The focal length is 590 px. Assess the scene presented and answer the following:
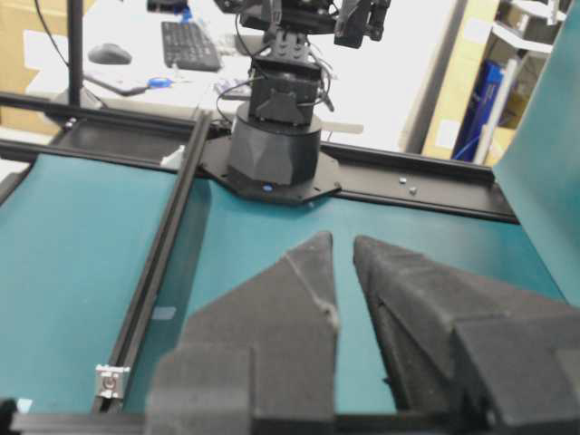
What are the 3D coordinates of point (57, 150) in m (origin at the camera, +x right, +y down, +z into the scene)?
(-0.319, -0.105, 0.821)

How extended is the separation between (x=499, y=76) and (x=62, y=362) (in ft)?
8.661

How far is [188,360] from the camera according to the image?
0.247 feet

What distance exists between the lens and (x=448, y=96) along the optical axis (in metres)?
2.574

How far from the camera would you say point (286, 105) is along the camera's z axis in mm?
775

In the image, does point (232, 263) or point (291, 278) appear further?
point (232, 263)

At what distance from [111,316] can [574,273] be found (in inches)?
20.60

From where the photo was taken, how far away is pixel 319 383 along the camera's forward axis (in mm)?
72

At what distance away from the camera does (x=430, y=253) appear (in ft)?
2.485

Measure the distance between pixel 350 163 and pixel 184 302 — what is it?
0.457 metres

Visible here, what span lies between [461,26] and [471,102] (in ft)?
1.710

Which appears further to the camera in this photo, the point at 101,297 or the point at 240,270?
the point at 240,270

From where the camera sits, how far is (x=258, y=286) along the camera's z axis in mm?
98

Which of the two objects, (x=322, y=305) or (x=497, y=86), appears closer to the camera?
(x=322, y=305)

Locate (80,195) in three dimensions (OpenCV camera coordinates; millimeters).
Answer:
(-257, -38, 735)

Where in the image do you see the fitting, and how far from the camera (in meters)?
(109, 381), 0.419 meters

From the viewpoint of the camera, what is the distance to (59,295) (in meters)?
0.568

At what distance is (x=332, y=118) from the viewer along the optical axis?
1.341 m
